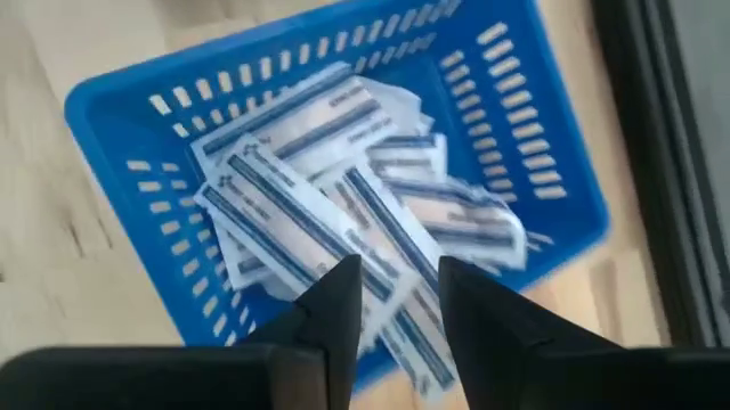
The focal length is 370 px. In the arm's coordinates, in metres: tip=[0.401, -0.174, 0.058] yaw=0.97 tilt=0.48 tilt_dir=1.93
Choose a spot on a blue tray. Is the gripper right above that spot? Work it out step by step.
Blue tray: pixel (104, 104)
Going straight down, the gripper lands at: (371, 258)
Gap right in the image: about -0.082 m
Gap up in the image: about 0.046 m
Image right, in the arm's axes = (cos(yaw), sin(yaw)) = (cos(0.97), sin(0.97)) = (0.565, 0.825)
Image up, in the arm's axes = (-sin(yaw), cos(yaw)) = (-0.825, 0.565)
Move = gap right * image right + gap up * image up = -0.082 * (0.565, 0.825) + 0.046 * (-0.825, 0.565) = (-0.084, -0.042) m
New position = tip + move = (0.401, -0.174) + (-0.084, -0.042) = (0.317, -0.216) m
Length of the move = sqrt((-0.084)^2 + (-0.042)^2) = 0.094 m
Lined up (within 0.02 m)? 0.094 >= 0.02, so no
